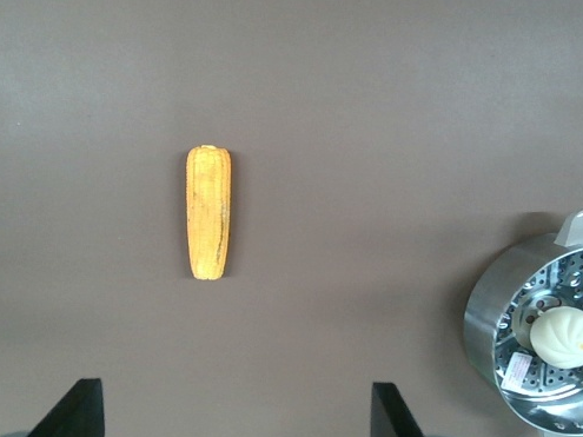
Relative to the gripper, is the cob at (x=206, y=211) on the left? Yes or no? Yes
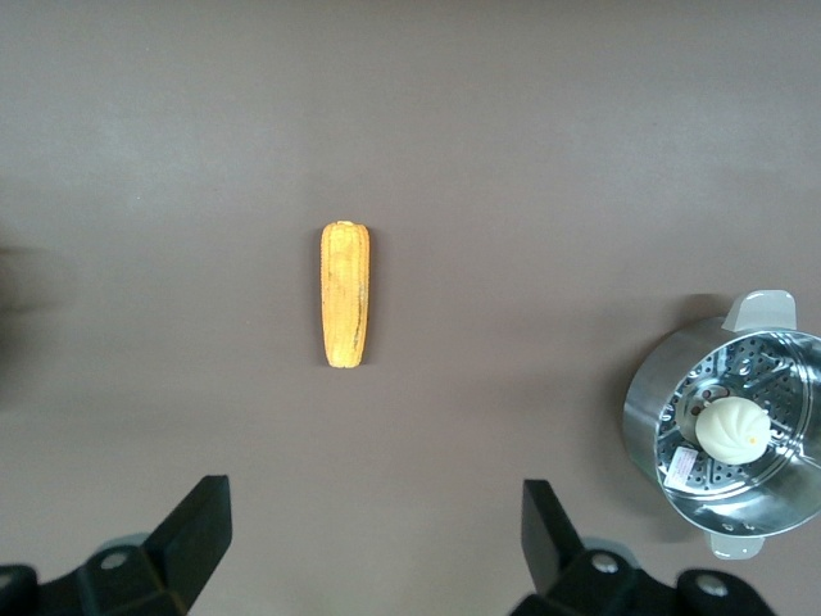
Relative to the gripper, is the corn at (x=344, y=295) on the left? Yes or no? Yes
